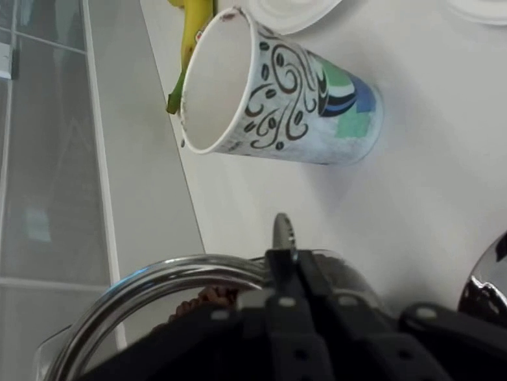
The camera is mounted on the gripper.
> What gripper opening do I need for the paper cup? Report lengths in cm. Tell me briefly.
To grasp the paper cup, the gripper must open about 7.0cm.
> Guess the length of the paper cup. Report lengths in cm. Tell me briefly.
Along its longest axis, the paper cup measures 13.0cm.
